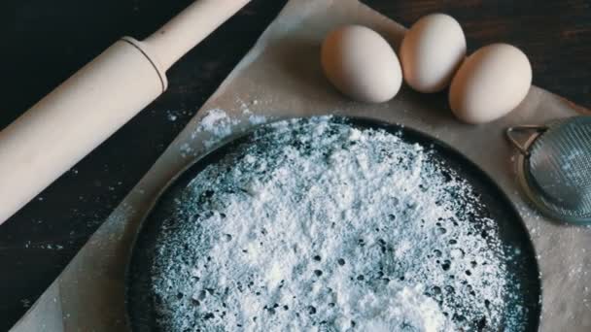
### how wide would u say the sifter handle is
Around 2.0 cm.

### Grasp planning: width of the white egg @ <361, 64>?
Around 4.3 cm.

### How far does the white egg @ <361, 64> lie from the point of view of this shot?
Around 73.7 cm.

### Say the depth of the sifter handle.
Around 76.2 cm.

